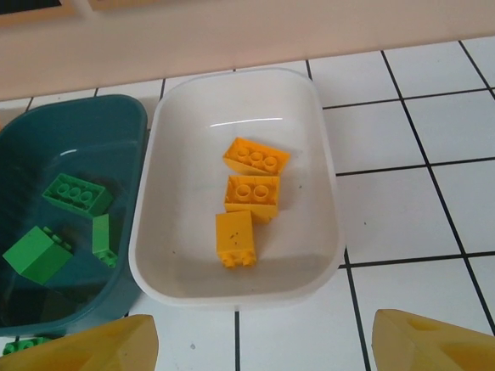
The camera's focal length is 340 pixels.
(1) How far ahead, along the approach direction, is the orange lego at (247, 157) from the gripper fingers?
Solution: Approx. 265 mm.
(2) Along the gripper's pointing direction, how far is the fingertip plane from the white tray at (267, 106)?
Solution: Approx. 323 mm.
(3) Should the TCP slide left or right to align with the white tray?
Solution: Right.
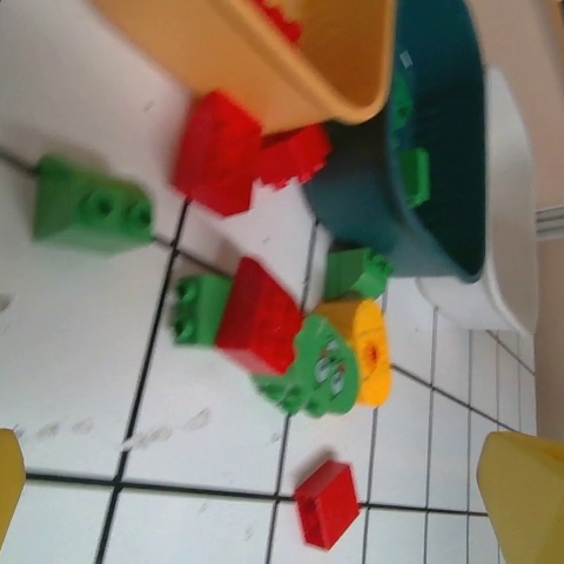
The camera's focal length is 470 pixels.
(4) How far ahead, along the approach direction, is the studded red lego at (262, 320) from the gripper fingers?
Solution: Approx. 102 mm.
(5) Along the gripper's pointing direction, how far is the fingertip plane from the smooth-faced red lego at (324, 498)?
Solution: Approx. 104 mm.
(6) Should the TCP slide left or right to align with the smooth-faced red lego at (324, 498)?
Solution: Right.
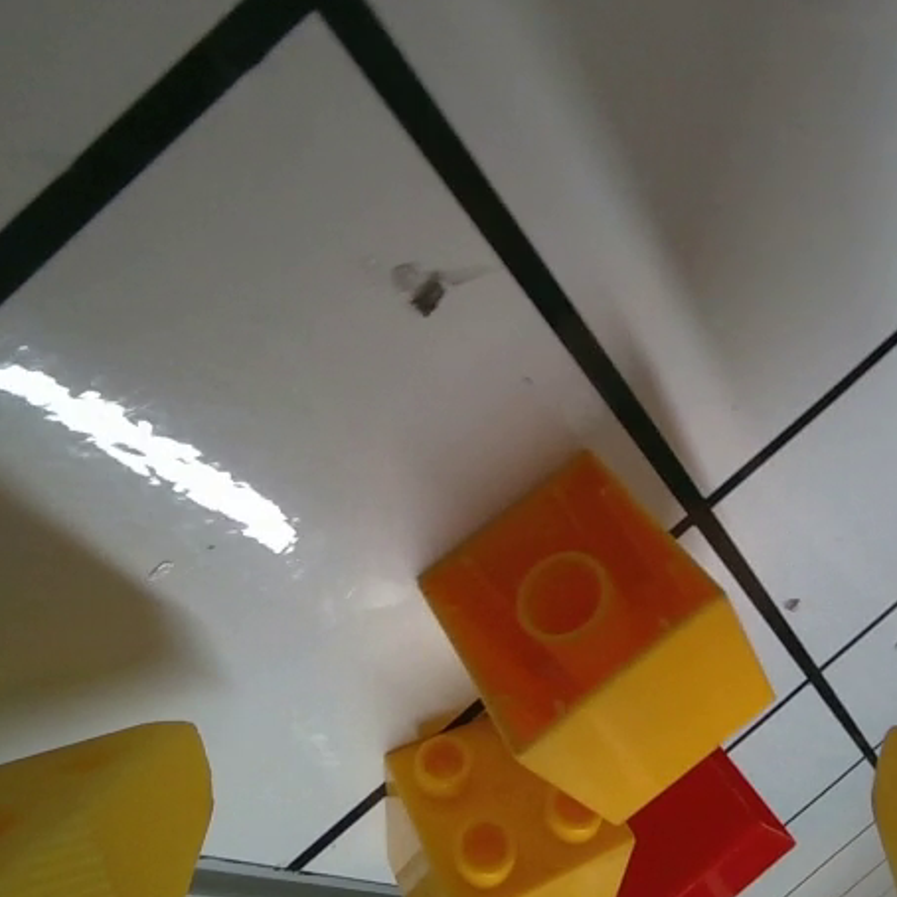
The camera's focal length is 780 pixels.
(7) How far ahead, along the approach direction, is the yellow-orange brick at (605, 651) from the gripper fingers?
Solution: Approx. 9 mm.
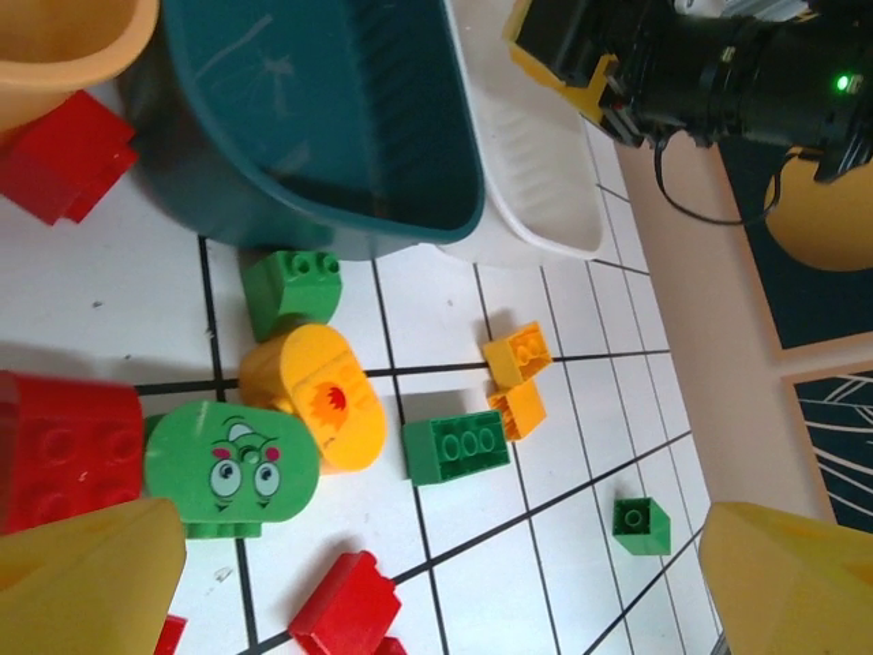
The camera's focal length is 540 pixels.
(8) How far ahead, along the approach direction, is the dark teal tray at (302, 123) from the gripper fingers?
Solution: Approx. 232 mm.
